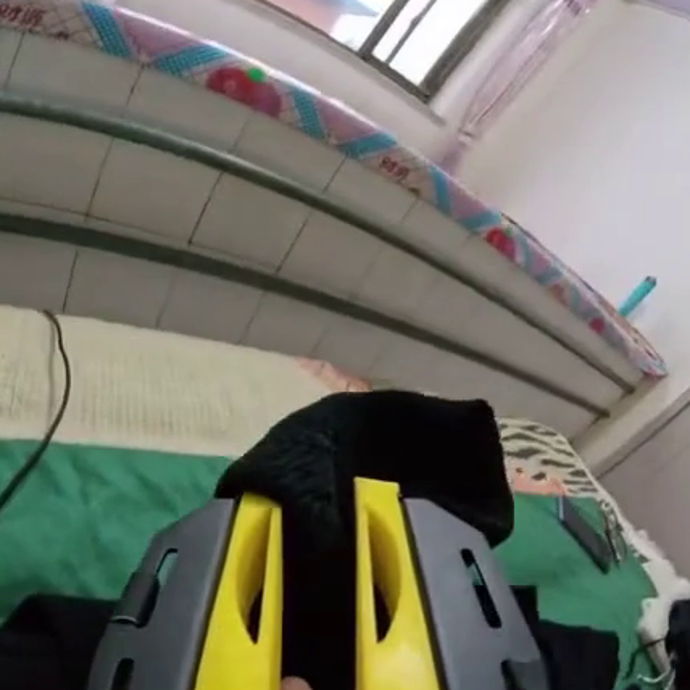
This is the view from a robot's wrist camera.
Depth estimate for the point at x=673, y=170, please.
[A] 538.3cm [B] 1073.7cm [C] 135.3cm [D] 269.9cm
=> [D] 269.9cm
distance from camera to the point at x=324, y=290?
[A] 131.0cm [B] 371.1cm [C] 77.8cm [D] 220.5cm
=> [A] 131.0cm
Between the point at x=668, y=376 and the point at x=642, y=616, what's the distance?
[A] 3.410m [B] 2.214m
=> [B] 2.214m
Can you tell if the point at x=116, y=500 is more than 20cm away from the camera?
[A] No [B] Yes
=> [B] Yes
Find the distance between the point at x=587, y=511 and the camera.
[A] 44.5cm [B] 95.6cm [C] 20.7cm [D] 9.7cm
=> [B] 95.6cm
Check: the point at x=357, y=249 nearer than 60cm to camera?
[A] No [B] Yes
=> [A] No
